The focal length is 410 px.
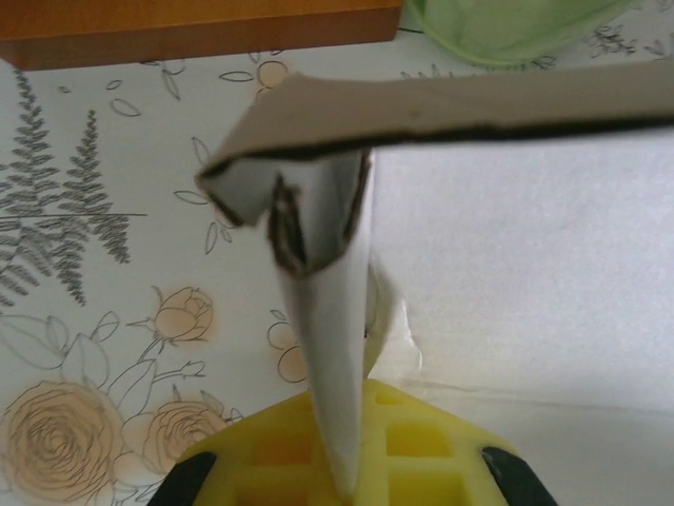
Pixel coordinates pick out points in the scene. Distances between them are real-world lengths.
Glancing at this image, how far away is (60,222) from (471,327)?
134 mm

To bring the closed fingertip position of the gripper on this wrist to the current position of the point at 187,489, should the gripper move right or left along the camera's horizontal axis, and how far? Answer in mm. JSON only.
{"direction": "left", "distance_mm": 22}

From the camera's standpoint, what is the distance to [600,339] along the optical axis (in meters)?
0.13

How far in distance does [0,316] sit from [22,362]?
1.6 cm

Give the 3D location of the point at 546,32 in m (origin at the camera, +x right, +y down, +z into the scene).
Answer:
(0.050, -0.053, 0.098)

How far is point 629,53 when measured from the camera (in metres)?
0.13

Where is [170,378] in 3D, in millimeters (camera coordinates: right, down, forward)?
(-54, 40, 130)

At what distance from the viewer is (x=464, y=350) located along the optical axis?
0.13 metres

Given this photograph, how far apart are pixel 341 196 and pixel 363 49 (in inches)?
1.99

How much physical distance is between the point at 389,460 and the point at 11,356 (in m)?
0.13

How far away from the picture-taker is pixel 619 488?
0.13 m

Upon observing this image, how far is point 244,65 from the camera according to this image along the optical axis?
0.426 ft

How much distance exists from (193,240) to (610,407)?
14.4cm

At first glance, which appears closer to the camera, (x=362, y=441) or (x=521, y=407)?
(x=362, y=441)

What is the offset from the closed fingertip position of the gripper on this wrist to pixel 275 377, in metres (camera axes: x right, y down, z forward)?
(-0.023, 0.005, 0.037)

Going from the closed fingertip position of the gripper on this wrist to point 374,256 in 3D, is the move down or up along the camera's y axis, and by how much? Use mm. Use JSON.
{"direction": "up", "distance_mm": 33}

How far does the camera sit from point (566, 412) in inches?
5.13

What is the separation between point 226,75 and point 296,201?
0.186ft

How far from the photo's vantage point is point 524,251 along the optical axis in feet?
0.40

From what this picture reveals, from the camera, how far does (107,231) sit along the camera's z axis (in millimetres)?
130

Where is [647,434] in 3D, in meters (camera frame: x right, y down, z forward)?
(0.098, 0.058, 0.130)

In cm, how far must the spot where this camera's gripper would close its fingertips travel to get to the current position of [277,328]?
4.4

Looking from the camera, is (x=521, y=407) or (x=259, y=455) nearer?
(x=259, y=455)

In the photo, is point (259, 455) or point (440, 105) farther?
point (440, 105)

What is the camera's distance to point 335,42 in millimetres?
128
